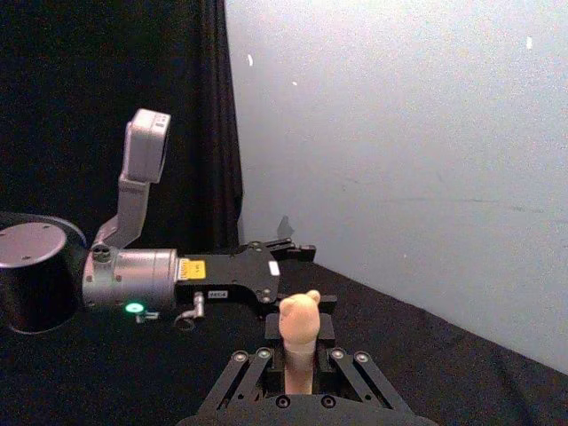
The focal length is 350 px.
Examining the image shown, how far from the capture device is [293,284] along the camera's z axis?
63.7 cm

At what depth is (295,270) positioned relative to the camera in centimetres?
70.3

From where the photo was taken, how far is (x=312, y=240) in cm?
74.5

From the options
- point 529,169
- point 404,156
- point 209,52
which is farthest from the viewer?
point 209,52

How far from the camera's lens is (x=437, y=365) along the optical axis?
0.40 m

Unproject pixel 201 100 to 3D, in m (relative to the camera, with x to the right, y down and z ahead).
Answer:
(-0.216, -0.301, 0.932)

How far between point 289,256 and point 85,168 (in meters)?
0.67

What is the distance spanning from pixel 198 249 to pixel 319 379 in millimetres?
909

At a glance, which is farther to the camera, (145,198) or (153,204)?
(153,204)

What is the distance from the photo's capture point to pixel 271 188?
85.2cm

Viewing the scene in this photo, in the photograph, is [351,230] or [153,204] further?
[153,204]

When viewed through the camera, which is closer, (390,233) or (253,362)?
(253,362)

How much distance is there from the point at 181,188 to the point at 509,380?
2.663 ft

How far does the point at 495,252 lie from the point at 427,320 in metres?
0.14

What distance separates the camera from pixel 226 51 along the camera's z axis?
36.03 inches

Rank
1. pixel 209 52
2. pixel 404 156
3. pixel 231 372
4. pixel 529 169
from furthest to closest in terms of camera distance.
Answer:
pixel 209 52, pixel 404 156, pixel 529 169, pixel 231 372

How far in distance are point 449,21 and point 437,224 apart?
0.27 meters

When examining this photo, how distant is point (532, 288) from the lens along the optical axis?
16.07 inches

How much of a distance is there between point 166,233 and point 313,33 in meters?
0.62

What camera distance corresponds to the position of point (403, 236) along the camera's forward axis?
0.55 m

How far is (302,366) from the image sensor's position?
0.469ft

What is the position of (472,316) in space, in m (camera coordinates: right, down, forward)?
(0.260, 0.141, 0.473)

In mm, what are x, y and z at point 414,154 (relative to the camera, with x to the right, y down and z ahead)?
(196, -86, 514)
